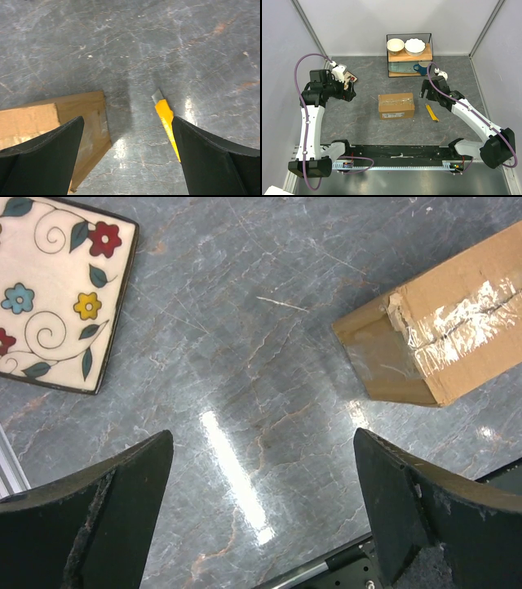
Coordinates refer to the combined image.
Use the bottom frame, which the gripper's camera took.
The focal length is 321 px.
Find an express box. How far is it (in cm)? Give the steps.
Pixel: (441, 336)
Opposite edges: (425, 272), (484, 383)
Apparent size = sqrt((484 - 425)^2 + (383 - 272)^2) = 126 px
Actual size ≈ 11.0 cm
Depth = focal length * actual size / apparent size = 321 * 11.0 / 126 = 28.0 cm
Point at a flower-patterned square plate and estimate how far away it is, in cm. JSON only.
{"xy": [57, 286], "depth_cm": 37.6}
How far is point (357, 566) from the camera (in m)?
0.402
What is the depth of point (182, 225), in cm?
39.5
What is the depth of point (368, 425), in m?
0.411
